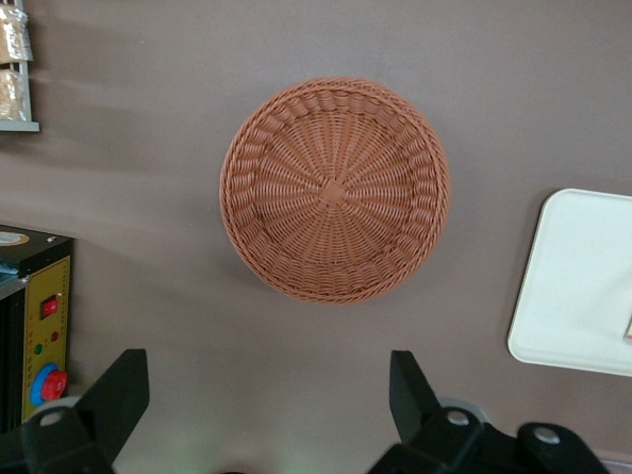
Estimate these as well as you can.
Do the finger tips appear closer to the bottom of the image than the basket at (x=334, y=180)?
Yes.
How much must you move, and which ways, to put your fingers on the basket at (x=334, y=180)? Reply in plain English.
To get to the basket at (x=334, y=180): 5.8 cm right, 4.4 cm up and 41.5 cm forward.
